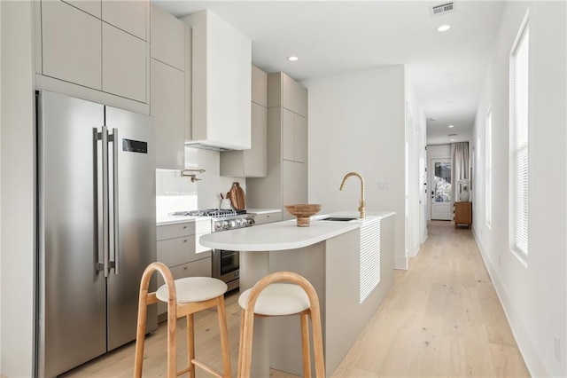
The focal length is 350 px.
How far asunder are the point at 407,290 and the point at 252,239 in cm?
270

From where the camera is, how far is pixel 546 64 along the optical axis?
6.02 feet

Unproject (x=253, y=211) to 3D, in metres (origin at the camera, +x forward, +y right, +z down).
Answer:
(4.31, -0.36, 0.28)

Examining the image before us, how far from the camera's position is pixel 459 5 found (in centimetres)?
326

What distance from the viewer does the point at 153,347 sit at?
2.48 metres

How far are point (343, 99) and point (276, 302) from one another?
4.25 m

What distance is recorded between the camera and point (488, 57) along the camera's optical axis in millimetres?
4527

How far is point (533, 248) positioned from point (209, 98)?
2.85 meters

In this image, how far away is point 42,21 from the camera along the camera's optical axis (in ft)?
6.73

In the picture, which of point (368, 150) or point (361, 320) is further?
point (368, 150)

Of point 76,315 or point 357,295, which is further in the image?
point 357,295

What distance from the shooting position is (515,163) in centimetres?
293

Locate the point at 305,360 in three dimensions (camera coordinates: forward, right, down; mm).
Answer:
(1552, 95, 752)

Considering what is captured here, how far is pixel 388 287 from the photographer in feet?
12.1

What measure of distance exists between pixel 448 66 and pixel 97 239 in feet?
15.8

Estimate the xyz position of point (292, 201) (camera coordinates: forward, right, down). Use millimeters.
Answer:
(5082, 134, 184)

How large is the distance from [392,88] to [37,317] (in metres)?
4.64

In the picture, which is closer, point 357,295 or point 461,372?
point 461,372

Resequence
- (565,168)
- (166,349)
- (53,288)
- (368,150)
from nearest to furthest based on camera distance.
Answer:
(565,168) → (53,288) → (166,349) → (368,150)

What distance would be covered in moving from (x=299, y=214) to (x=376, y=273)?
129 cm

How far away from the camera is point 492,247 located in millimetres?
4363

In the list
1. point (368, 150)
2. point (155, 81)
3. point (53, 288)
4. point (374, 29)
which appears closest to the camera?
point (53, 288)

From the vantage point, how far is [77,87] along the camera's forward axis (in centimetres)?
225
